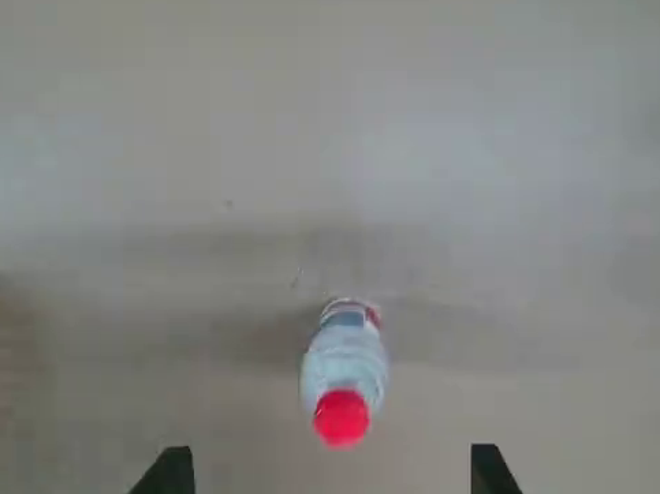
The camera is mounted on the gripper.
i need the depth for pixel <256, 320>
Its depth is about 510 mm.
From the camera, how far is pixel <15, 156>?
About 516 mm from the camera.
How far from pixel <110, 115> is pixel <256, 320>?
232 mm or so.
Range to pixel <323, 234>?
Roughly 495 mm.
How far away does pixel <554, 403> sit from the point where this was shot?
I'd say 490 mm.
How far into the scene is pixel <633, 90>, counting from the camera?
Pixel <633, 90> sits about 453 mm away.
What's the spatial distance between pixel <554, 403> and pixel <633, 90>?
Close to 296 mm.
